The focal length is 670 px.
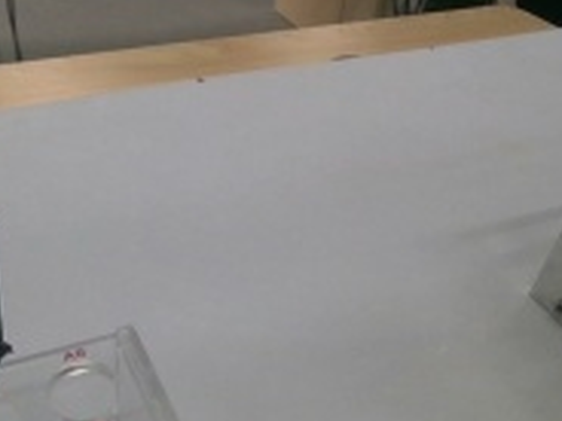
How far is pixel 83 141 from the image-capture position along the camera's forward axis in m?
0.37

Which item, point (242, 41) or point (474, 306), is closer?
point (474, 306)

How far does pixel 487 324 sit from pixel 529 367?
25mm

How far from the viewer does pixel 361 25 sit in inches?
24.23

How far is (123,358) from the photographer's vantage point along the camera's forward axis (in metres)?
0.16

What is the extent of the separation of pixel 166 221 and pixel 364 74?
22.5 cm

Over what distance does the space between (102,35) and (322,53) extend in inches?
67.25

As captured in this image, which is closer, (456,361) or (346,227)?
(456,361)

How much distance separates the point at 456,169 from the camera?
39.8 centimetres

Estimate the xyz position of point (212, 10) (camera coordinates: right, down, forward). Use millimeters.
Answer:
(-249, -708, 2358)

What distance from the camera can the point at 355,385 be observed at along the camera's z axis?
0.850 feet

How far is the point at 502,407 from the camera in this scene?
261 mm

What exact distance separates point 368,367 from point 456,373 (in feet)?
0.12

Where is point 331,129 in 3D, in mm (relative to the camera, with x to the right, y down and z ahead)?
(30, -50, 416)

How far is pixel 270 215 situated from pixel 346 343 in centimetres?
8.7

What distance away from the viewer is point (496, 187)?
387mm

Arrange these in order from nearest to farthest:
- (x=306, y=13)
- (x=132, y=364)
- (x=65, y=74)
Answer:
(x=132, y=364) → (x=65, y=74) → (x=306, y=13)

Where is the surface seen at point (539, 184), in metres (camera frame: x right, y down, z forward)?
(0.147, -0.015, 0.397)

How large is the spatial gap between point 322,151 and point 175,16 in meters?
2.03

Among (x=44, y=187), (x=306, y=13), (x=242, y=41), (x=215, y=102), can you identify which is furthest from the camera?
(x=306, y=13)

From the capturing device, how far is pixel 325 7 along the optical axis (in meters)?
1.98

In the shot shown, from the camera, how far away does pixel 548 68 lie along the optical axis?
0.54 m

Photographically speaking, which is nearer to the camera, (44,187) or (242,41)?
(44,187)
